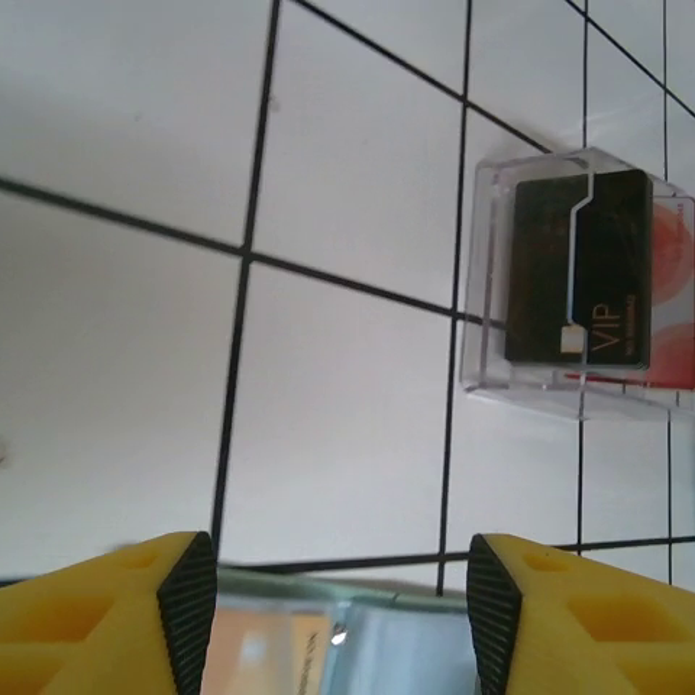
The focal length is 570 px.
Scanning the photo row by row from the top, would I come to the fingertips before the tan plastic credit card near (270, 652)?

yes

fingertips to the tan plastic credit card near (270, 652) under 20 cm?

yes

